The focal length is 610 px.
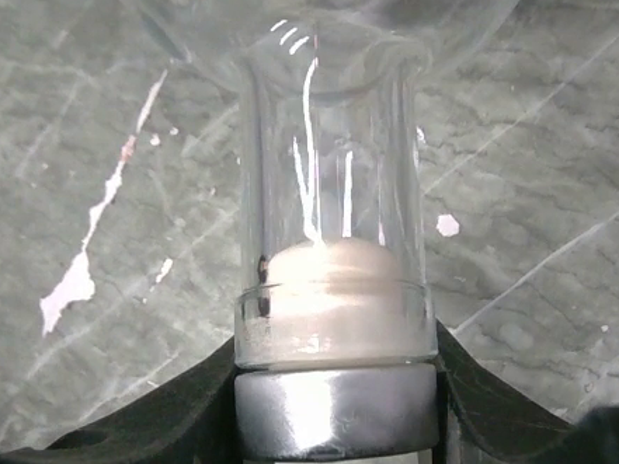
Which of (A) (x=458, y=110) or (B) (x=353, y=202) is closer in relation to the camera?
(B) (x=353, y=202)

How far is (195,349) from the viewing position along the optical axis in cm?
22.4

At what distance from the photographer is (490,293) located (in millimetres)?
181

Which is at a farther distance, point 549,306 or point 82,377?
point 82,377

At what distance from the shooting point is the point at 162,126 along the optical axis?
0.750 ft

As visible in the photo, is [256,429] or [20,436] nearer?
[256,429]

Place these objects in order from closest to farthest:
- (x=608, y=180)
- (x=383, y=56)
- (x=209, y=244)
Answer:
(x=383, y=56)
(x=608, y=180)
(x=209, y=244)

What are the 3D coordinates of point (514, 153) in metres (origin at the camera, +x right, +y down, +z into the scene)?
(0.062, -0.024, 0.178)

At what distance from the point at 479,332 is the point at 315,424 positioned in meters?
0.103

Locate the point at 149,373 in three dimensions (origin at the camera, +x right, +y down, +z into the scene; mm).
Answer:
(-59, 53, 232)

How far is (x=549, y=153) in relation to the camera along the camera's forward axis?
174 millimetres

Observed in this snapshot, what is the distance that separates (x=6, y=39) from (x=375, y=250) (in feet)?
0.711

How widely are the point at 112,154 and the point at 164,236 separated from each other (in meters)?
0.038

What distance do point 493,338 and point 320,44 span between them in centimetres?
10.6

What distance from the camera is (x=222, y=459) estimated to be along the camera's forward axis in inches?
3.68

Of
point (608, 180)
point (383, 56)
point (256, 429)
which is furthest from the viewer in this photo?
point (608, 180)

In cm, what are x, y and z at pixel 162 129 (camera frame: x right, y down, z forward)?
(-5.3, -3.7, 22.9)

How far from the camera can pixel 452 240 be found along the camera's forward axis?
0.610 ft

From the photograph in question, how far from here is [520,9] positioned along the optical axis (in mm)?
177

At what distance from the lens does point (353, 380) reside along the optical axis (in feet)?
0.307

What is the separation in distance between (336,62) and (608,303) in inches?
4.23

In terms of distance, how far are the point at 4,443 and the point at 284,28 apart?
0.731 ft

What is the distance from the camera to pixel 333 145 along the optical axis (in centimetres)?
11.8
